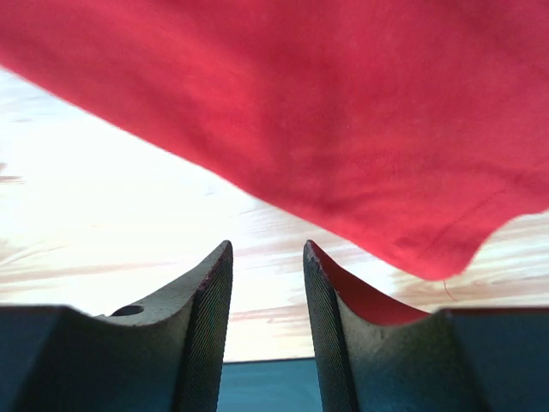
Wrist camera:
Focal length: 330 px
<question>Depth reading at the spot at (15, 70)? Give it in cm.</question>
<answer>Around 13.4 cm.</answer>
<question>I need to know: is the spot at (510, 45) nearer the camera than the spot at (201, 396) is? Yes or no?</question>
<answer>No.</answer>
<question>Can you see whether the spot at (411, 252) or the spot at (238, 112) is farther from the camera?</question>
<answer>The spot at (411, 252).</answer>
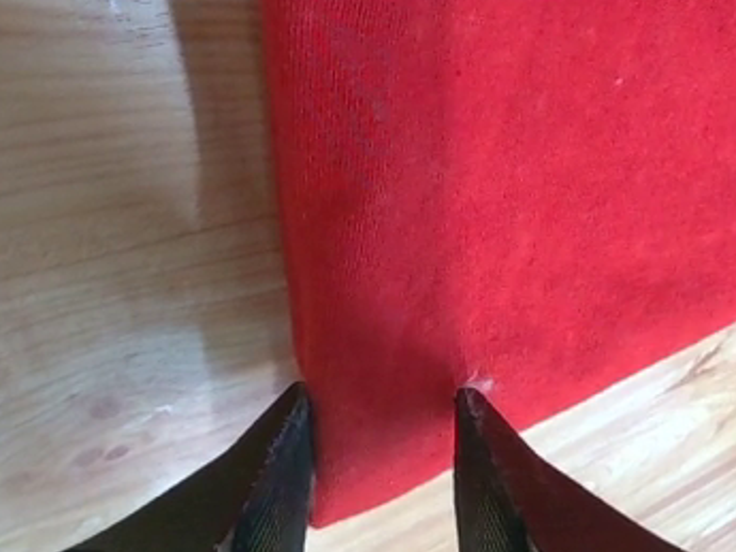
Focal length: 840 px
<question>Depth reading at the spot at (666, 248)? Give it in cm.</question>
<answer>Around 17.1 cm.</answer>
